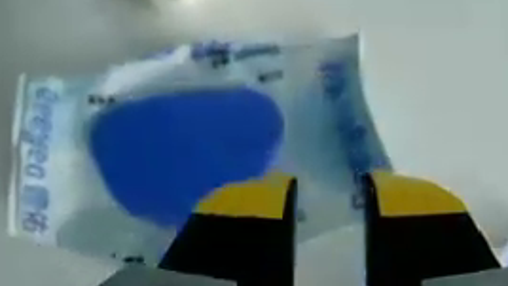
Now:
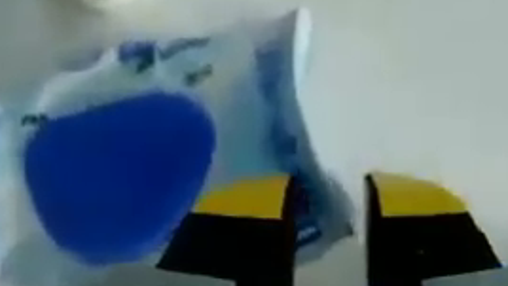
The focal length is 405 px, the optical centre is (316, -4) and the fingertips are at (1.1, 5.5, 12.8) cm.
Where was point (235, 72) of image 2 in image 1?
[303, 78]
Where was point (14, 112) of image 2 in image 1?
[79, 91]
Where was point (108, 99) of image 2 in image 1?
[181, 89]
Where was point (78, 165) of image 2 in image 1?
[149, 144]
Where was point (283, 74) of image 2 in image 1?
[346, 84]
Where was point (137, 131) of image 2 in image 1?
[215, 118]
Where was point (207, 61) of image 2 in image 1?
[278, 66]
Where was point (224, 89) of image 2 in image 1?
[292, 91]
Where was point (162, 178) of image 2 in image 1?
[228, 161]
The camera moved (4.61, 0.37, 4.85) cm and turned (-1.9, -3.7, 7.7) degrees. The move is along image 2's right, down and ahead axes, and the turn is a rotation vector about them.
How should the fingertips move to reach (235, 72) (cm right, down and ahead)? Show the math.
In image 1: (303, 78)
Lens distortion: small
Corrected for the turn = (303, 78) rotated by (1.9, 3.7, -7.7) degrees = (339, 63)
Disparity in x = 339 - 235 = 104 px
Pixels from centre = 339 - 316 = 23 px
Depth = (focal length × move right - pixels from centre × move ahead) / disparity = (405 × 4.61 - 23 × 4.85) / 104 = (1867.05 - 111.55) / 104 = 1755.5 / 104 = 16.9 cm
Right of the camera ≈ -3.5 cm
Down from the camera ≈ 3.3 cm
From the fingertips = (right, down, depth) - fingertips = (-3.5, 3.3, 16.9) - (1.1, 5.5, 12.8) = (-4.6, -2.2, 4.1) cm
Would the fingertips close on that exact spot? no
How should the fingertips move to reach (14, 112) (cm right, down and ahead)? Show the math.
In image 1: (79, 91)
Lens distortion: too large to triangulate
Estimated depth ≈ 16.9 cm
Right of the camera ≈ -16.6 cm
Down from the camera ≈ 6.4 cm
From the fingertips = (right, down, depth) - fingertips = (-16.6, 6.4, 16.9) - (1.1, 5.5, 12.8) = (-17.7, 0.9, 4.1) cm
Would the fingertips close on that exact spot? no
